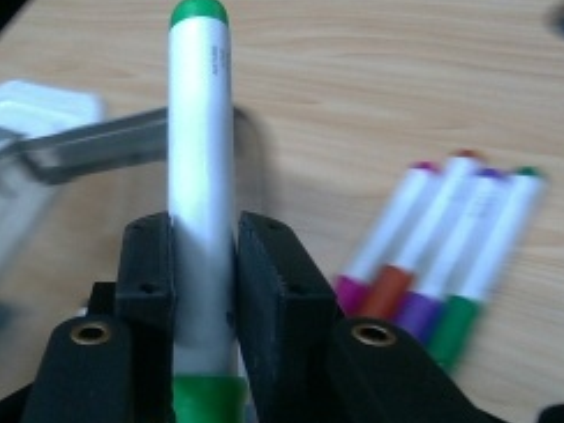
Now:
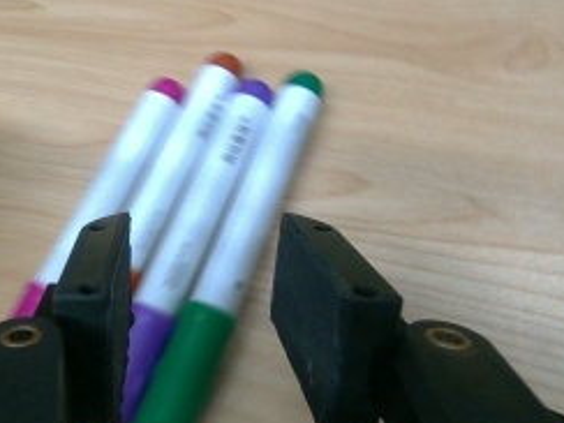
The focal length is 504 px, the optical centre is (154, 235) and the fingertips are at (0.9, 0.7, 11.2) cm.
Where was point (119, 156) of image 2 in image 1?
[395, 207]
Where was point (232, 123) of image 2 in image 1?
[478, 194]
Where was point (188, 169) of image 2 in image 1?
[449, 219]
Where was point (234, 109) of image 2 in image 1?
[479, 186]
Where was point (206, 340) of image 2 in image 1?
[462, 321]
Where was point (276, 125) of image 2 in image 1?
[513, 199]
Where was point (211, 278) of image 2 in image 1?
[469, 284]
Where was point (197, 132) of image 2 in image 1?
[451, 198]
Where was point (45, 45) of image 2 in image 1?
[324, 129]
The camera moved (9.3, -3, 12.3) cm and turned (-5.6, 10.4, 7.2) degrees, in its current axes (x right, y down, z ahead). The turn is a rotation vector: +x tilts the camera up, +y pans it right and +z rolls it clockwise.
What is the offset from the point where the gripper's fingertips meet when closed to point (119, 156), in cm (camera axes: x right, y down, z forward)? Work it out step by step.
In image 1: (395, 207)
Lens distortion: small
Without the rotation = (395, 207) rotated by (5.6, -10.4, -7.2) degrees = (285, 138)
Parallax in x = 285 - 119 = 166 px
Pixels from centre = 285 - 154 = 131 px
Depth = (focal length * move right - pixels from centre * move ahead) / parallax = (504 * 9.3 - 131 * 12.3) / 166 = (4687.2 - 1611.3) / 166 = 3075.9 / 166 = 18.5 cm
Right of the camera = (x - centre x) * depth / focal length = (119 - 154) * 18.5 / 504 = -1.3 cm
Down from the camera = (y - centre y) * depth / focal length = (156 - 235) * 18.5 / 504 = -2.9 cm
From the fingertips = (right, down, depth) - fingertips = (-1.3, -2.9, 18.5) - (0.9, 0.7, 11.2) = (-2.2, -3.6, 7.3) cm
Is that point where the fingertips would close? no
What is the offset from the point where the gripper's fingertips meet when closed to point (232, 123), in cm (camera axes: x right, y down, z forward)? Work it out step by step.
In image 1: (478, 194)
Lens distortion: small
Without the rotation = (478, 194) rotated by (5.6, -10.4, -7.2) degrees = (355, 118)
Parallax in x = 355 - 232 = 123 px
Pixels from centre = 355 - 154 = 201 px
Depth = (focal length * move right - pixels from centre * move ahead) / parallax = (504 * 9.3 - 201 * 12.3) / 123 = (4687.2 - 2472.3) / 123 = 2214.9 / 123 = 18.0 cm
Right of the camera = (x - centre x) * depth / focal length = (232 - 154) * 18.0 / 504 = 2.8 cm
Down from the camera = (y - centre y) * depth / focal length = (123 - 235) * 18.0 / 504 = -4.0 cm
From the fingertips = (right, down, depth) - fingertips = (2.8, -4.0, 18.0) - (0.9, 0.7, 11.2) = (1.9, -4.7, 6.8) cm
Is that point where the fingertips would close? no
